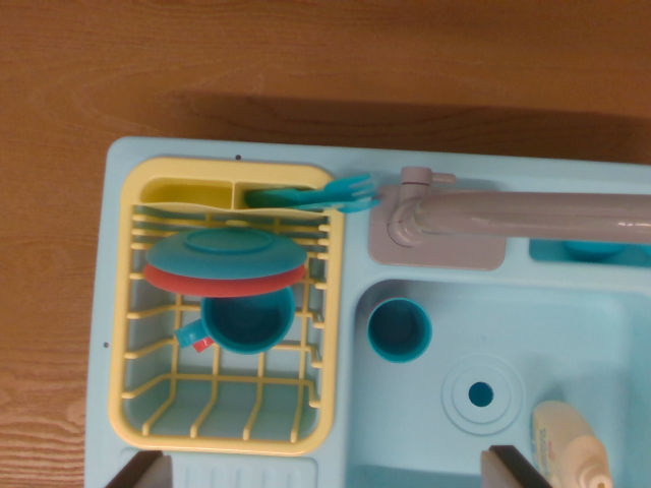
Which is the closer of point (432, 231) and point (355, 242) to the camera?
point (432, 231)

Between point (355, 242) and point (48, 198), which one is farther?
point (48, 198)

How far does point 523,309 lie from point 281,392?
0.613 ft

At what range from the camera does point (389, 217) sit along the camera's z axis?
0.377 meters

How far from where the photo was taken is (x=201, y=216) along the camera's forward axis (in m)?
0.429

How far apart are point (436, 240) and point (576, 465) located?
0.498ft

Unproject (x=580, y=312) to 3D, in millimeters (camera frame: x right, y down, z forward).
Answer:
(182, 45, 456)

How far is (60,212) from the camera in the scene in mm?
504

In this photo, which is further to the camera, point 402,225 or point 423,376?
point 423,376

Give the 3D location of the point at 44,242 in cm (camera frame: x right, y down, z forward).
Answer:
(-23.0, -0.7, 50.4)

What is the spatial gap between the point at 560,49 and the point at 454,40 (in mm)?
83

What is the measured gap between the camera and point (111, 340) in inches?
15.54

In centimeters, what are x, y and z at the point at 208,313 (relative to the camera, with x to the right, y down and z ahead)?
(-7.6, 4.0, 39.0)

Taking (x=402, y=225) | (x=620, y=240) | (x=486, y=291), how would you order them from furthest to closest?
1. (x=486, y=291)
2. (x=402, y=225)
3. (x=620, y=240)

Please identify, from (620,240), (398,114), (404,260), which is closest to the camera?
(620,240)

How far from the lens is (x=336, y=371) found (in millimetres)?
393

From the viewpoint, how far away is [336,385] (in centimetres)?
39.3

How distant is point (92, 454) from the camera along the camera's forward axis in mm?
396

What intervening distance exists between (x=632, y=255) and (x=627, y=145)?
0.388 feet

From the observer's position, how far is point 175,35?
0.503 m

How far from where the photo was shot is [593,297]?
0.452 m

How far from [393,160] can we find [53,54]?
11.97 inches

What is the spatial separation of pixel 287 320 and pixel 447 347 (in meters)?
0.134
